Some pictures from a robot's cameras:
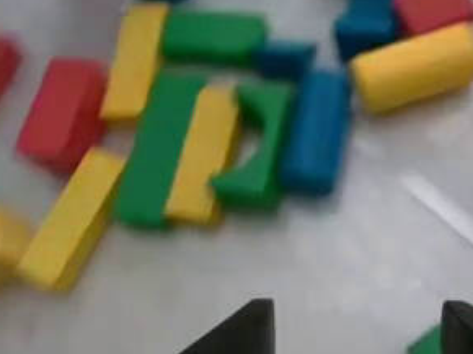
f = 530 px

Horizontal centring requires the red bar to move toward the right.
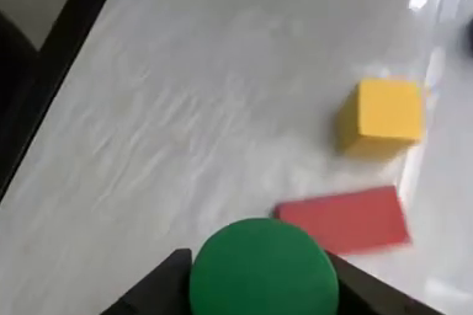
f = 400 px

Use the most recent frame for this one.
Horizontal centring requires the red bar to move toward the left.
